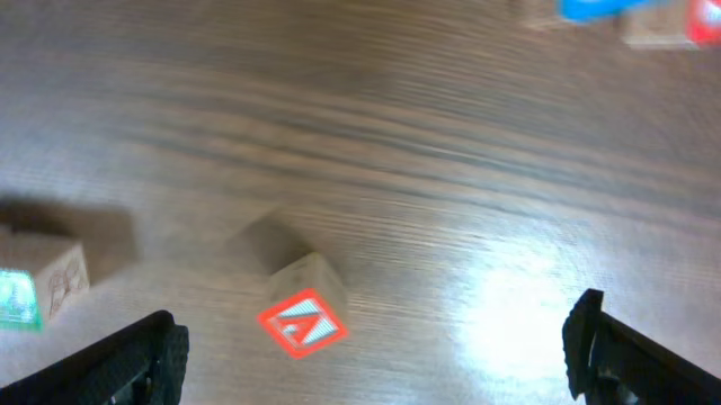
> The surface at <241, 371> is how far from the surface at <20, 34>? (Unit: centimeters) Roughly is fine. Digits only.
19
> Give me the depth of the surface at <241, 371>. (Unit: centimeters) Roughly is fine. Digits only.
21
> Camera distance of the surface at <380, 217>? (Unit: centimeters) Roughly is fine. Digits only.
17
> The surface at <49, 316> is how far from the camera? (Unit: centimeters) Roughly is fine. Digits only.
16
